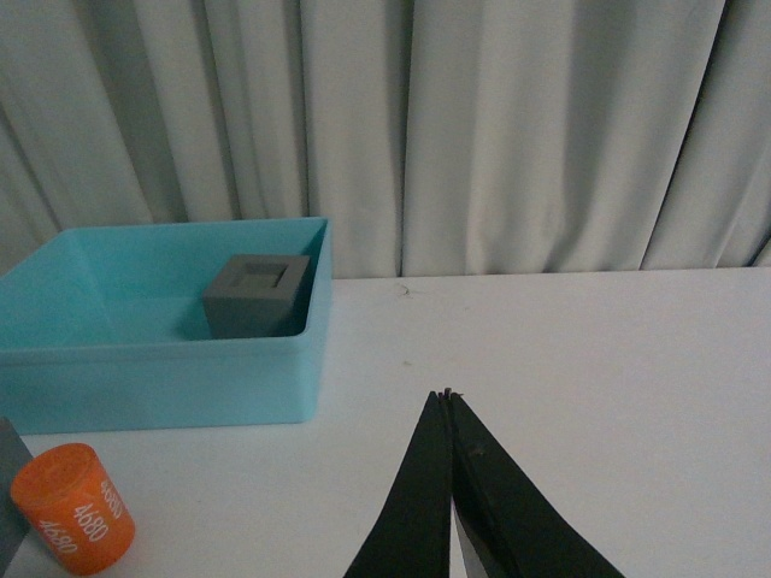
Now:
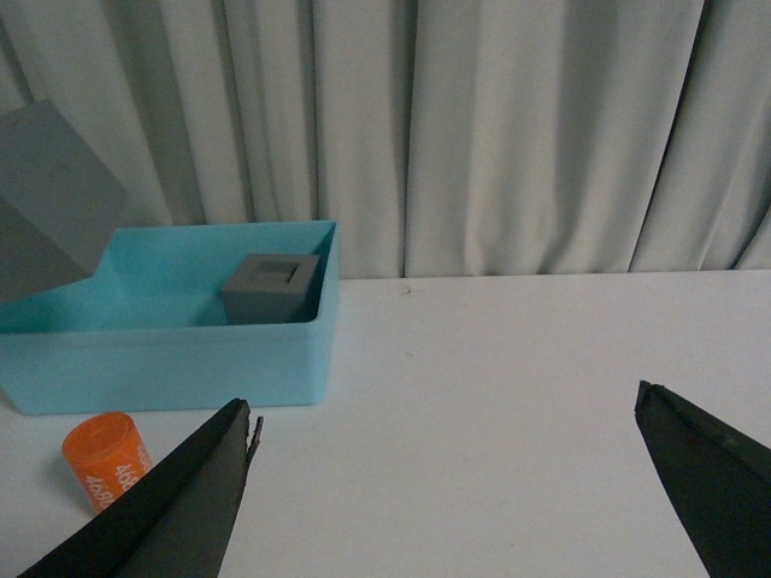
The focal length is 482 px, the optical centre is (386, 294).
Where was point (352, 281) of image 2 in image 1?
[345, 280]
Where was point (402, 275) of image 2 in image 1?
[400, 274]
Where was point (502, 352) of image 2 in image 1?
[508, 360]
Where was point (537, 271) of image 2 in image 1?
[544, 269]
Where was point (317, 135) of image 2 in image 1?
[306, 124]
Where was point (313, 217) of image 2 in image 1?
[303, 212]
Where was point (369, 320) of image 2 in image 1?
[364, 325]
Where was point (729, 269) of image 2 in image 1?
[747, 266]
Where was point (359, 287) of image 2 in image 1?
[353, 287]
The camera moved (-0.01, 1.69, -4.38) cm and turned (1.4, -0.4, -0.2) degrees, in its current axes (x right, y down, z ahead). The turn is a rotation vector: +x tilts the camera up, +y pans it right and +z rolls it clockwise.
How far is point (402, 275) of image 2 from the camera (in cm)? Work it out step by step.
Same point in image 1: (400, 274)
Lens distortion: small
With the camera's turn undone = (400, 274) rotated by (-1.4, 0.4, 0.2) degrees = (403, 286)
Shift in y = 286 - 275 = 11 px
Pixels from centre = 286 - 294 = -8 px
Depth = (focal length × move down - pixels from centre × move ahead) / shift = (482 × 1.69 - (-8) × (-4.38)) / 11 = (814.58 - 35.04) / 11 = 779.54 / 11 = 70.9 cm
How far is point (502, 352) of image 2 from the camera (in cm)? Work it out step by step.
Same point in image 1: (508, 360)
Lens distortion: small
With the camera's turn undone = (508, 360) rotated by (-1.4, 0.4, 0.2) degrees = (512, 373)
Shift in y = 373 - 352 = 21 px
Pixels from centre = 373 - 294 = 79 px
Depth = (focal length × move down - pixels from centre × move ahead) / shift = (482 × 1.69 - 79 × (-4.38)) / 21 = (814.58 - (-346.02)) / 21 = 1160.6 / 21 = 55.3 cm
